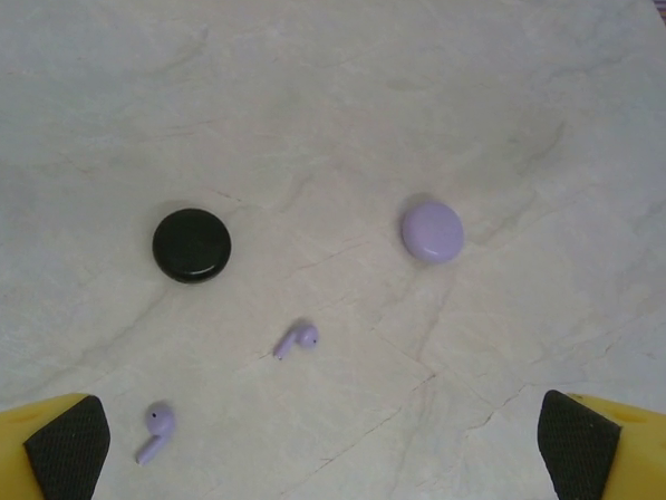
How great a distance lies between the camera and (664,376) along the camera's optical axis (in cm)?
39.6

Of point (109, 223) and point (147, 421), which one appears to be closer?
point (147, 421)

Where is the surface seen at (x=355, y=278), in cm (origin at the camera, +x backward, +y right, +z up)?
(-32.5, 1.6, -2.1)

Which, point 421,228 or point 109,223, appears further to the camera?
point 421,228

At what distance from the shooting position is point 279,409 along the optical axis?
0.925 ft

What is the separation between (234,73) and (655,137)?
457mm

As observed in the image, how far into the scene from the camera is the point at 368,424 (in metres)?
0.30

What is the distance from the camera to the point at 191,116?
1.047 feet

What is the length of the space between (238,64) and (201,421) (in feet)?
0.87

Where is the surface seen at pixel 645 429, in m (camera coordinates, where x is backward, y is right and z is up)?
(-0.073, 0.051, -0.029)

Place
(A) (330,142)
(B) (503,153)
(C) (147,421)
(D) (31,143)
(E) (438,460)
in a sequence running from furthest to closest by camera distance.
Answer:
(B) (503,153)
(A) (330,142)
(E) (438,460)
(D) (31,143)
(C) (147,421)

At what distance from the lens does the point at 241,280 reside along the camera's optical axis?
0.30 meters

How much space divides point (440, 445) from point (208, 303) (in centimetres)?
19.1

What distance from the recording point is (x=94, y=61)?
1.005 ft

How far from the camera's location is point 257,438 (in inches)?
10.75

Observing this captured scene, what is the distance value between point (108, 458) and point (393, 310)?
0.21 m

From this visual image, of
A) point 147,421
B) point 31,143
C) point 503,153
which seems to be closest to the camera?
point 147,421

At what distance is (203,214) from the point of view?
0.28m

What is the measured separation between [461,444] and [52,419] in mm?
299

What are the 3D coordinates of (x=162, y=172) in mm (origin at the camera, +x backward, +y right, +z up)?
(-300, -118, 54)

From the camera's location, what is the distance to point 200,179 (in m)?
0.31

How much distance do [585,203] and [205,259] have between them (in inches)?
14.12
